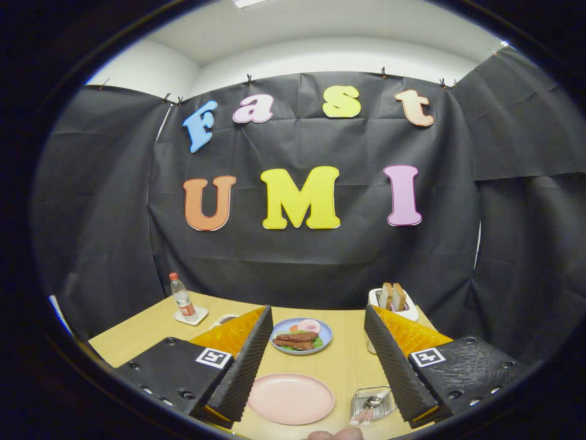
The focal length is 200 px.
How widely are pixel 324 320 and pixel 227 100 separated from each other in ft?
4.794

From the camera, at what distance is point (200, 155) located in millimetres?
999

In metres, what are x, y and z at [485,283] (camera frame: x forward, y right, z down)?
(0.517, 0.866, 0.338)

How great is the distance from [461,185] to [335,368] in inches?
39.87

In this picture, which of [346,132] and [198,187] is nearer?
[346,132]

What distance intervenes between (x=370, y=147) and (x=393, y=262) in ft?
2.066

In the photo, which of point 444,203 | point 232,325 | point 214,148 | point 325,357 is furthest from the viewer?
point 214,148

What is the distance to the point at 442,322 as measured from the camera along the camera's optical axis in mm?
674

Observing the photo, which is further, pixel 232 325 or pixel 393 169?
pixel 393 169

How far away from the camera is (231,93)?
0.981 m

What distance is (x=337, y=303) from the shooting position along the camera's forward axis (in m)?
0.830

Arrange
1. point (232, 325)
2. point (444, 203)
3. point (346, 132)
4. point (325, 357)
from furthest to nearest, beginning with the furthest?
point (346, 132) > point (444, 203) > point (325, 357) > point (232, 325)

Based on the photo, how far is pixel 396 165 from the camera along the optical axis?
2.597 ft

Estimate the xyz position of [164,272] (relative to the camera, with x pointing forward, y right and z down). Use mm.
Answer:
(998, -830, 363)

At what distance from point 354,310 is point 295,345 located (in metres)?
0.346

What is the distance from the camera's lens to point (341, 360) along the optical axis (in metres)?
0.401

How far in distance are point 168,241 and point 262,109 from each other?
3.334 ft

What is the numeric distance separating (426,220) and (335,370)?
0.798 m

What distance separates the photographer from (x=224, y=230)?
3.097ft

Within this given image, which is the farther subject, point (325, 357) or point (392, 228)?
point (392, 228)

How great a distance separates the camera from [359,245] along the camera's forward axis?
2.686 feet

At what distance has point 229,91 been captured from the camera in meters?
0.986

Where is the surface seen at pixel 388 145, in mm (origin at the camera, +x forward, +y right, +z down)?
(800, 442, -417)
